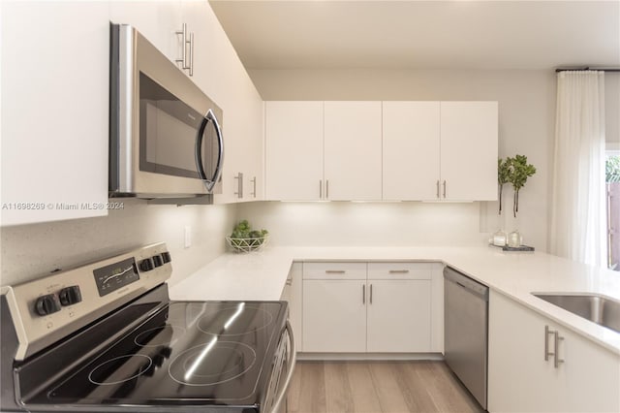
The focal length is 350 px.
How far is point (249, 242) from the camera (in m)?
2.85
